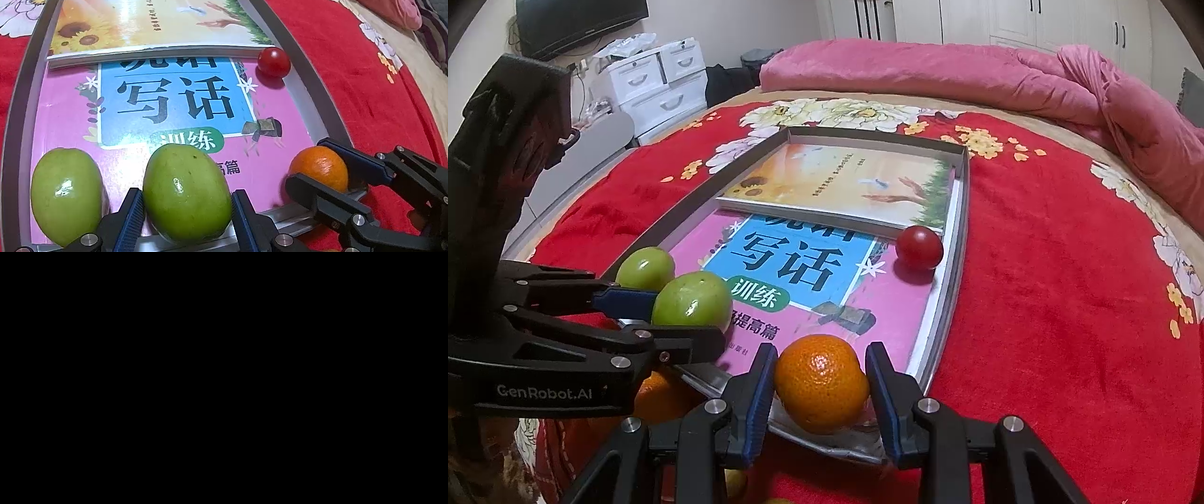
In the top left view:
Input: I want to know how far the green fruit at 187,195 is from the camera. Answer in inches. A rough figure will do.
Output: Roughly 4 inches.
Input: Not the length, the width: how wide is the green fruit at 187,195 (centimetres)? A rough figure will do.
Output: I'd estimate 4 centimetres.
